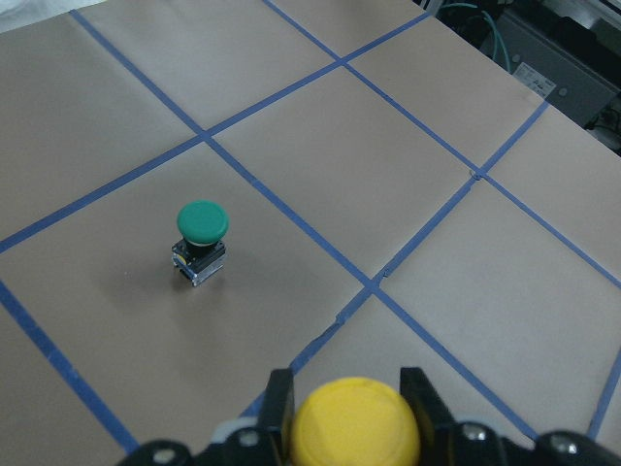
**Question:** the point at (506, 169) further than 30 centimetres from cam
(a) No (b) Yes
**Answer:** (b)

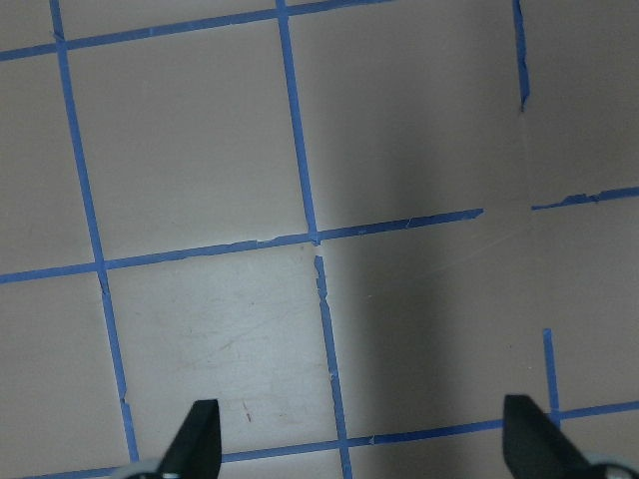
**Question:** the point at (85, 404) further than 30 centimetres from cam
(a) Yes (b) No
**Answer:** (a)

